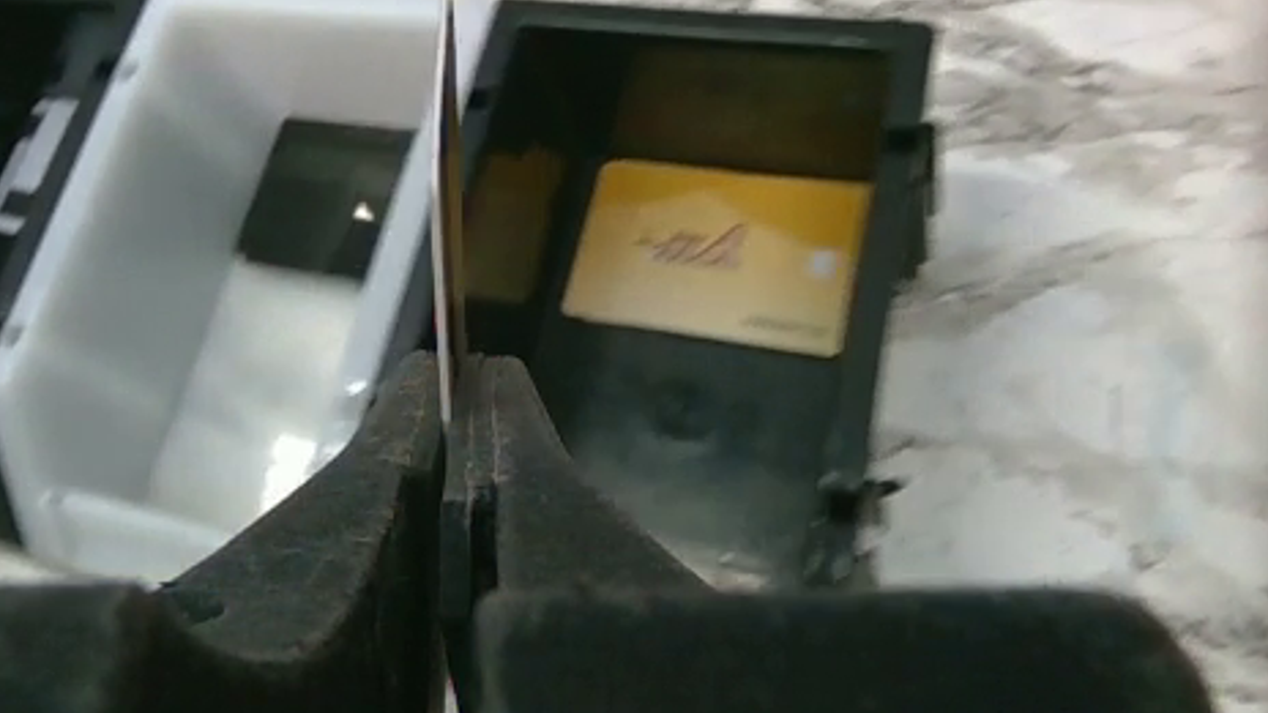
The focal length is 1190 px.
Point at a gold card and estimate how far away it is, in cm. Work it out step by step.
Location: (722, 249)
Edge pixels: (702, 337), (728, 173)
Size in pixels = √((728 - 702)² + (337 - 173)²) = 166 px
Physical size ≈ 5.4 cm
Distance from the camera = focal length · physical size / size in pixels = 1190 · 5.4 / 166 = 38.7 cm
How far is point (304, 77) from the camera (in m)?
0.402
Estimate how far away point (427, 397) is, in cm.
12.5
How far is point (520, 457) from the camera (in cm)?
10.6
